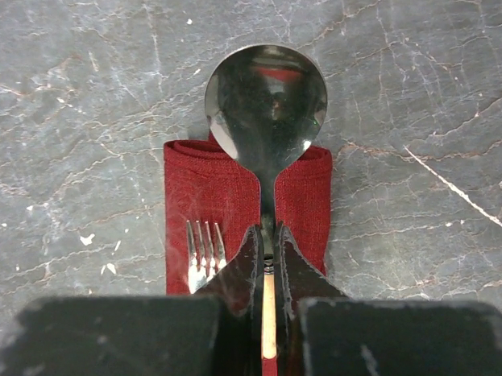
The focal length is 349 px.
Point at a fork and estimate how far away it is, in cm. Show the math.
Position in the image: (205, 257)
Edges: (188, 257), (225, 255)
Apparent span = sqrt((225 - 188)^2 + (257 - 255)^2) = 37 px
Actual span ≈ 2.2 cm
Depth = focal length * actual span / apparent span = 349 * 2.2 / 37 = 20.8 cm
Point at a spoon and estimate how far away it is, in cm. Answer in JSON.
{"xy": [266, 101], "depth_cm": 12.6}
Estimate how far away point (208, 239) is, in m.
0.20
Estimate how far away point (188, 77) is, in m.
0.20
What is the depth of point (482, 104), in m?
0.18
